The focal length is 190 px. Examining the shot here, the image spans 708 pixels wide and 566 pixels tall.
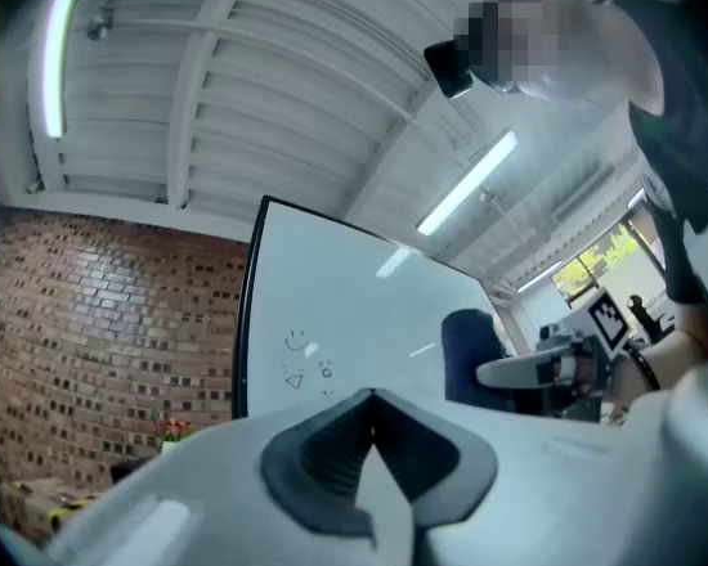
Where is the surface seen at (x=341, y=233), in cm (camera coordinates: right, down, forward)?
(-3.3, -13.3, 51.5)

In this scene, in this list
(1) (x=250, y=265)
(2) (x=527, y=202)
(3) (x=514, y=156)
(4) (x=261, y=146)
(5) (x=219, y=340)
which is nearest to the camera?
(1) (x=250, y=265)

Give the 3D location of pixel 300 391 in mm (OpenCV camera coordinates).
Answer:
(-73, 146, 236)

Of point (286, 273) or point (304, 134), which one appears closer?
point (286, 273)

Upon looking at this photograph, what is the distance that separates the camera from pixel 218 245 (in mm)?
1262

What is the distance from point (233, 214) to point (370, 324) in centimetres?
186.4

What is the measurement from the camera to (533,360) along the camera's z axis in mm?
119

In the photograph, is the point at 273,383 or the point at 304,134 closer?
the point at 273,383

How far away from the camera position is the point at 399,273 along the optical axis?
0.542m

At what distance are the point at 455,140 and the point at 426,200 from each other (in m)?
0.663

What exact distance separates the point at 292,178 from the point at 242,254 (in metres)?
0.762

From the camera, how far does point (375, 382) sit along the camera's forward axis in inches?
11.79

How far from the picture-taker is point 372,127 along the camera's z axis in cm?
130.2

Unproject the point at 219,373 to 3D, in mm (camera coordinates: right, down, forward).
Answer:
(-700, 458, 837)

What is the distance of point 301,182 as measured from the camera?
1.569m

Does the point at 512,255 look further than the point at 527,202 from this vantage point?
Yes

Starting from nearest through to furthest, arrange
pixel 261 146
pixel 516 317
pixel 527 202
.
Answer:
pixel 261 146, pixel 527 202, pixel 516 317

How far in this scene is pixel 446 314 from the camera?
550 millimetres

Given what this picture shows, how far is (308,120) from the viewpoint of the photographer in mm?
1180

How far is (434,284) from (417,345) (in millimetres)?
278

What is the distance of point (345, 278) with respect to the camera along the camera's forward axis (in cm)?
41.6

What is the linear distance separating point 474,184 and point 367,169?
898 millimetres

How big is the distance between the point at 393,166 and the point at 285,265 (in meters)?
1.652
